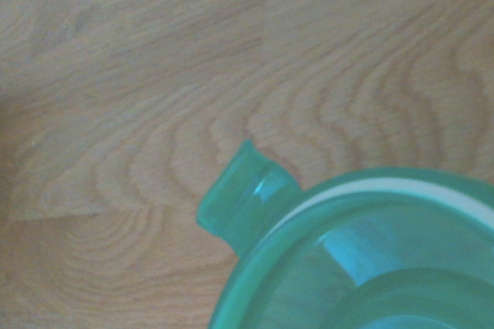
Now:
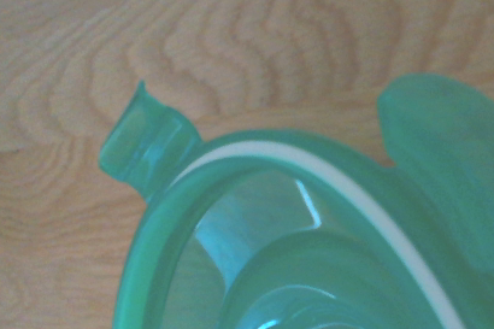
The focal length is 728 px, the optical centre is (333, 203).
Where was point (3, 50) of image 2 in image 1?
[83, 118]
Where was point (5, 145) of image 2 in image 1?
[81, 208]
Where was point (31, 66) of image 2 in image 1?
[112, 136]
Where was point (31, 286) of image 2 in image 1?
out of view
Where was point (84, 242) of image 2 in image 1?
[158, 307]
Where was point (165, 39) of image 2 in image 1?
[248, 117]
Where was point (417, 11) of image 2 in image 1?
out of view
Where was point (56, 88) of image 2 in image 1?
[135, 157]
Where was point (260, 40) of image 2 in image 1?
[344, 123]
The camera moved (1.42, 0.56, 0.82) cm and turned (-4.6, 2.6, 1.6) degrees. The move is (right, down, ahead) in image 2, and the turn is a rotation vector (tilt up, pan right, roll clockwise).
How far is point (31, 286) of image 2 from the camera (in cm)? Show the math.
Same point in image 1: out of view, so can't triangulate
Estimated depth ≈ 33.1 cm
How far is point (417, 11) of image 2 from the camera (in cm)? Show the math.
Same point in image 1: out of view, so can't triangulate
Estimated depth ≈ 18.1 cm
